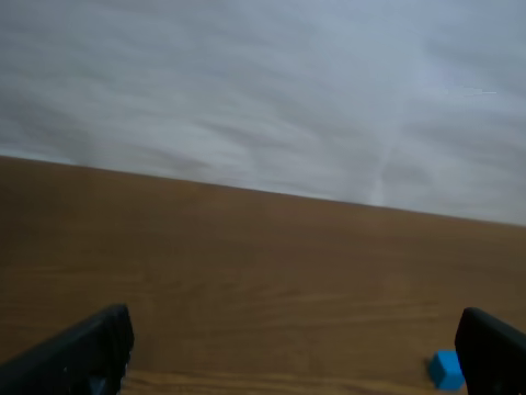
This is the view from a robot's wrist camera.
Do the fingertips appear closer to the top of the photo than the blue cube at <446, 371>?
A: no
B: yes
B
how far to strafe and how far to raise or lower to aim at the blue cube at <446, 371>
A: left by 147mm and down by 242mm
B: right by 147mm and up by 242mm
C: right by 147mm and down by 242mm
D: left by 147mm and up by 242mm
C
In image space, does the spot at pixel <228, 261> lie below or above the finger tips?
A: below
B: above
B
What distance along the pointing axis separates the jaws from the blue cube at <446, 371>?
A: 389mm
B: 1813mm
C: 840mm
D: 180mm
D
